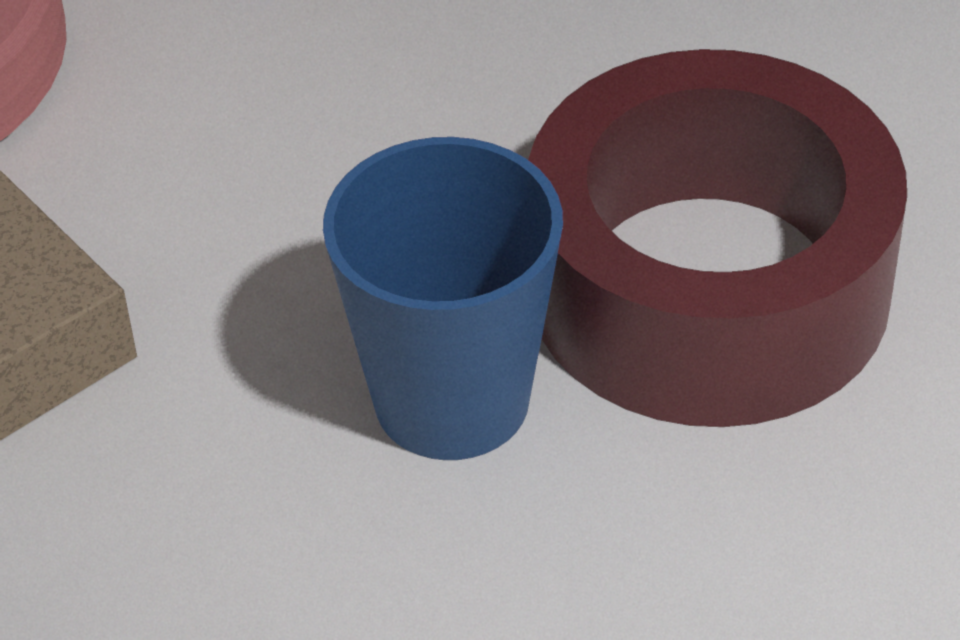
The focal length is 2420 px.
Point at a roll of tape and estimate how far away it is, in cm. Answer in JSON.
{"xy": [733, 154], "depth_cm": 75.4}
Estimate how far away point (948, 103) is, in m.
0.80
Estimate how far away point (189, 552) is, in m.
0.68
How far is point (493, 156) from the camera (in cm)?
67.9
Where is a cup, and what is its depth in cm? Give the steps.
Location: (446, 251)
Opposite edges: (417, 139), (507, 440)
Size in the image = sqrt((507 - 417)**2 + (440 - 139)**2) = 314 px
Real size ~ 9.2 cm
Depth = focal length * real size / size in the image = 2420 * 9.2 / 314 = 70.9 cm
